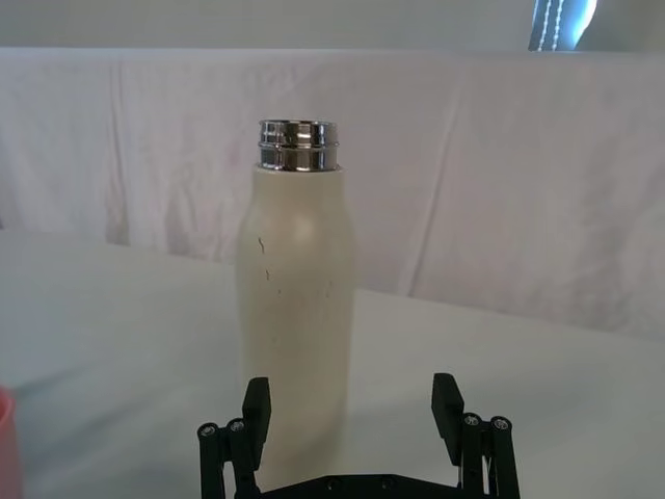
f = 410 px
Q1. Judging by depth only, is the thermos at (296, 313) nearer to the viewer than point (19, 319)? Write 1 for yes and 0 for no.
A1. 1

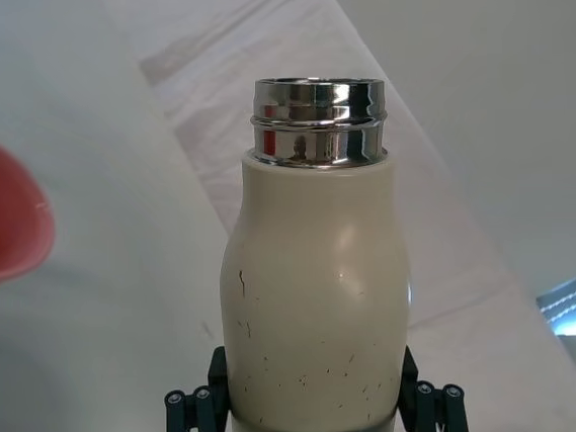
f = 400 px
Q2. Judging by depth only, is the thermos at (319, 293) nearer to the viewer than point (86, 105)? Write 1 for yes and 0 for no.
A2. 1

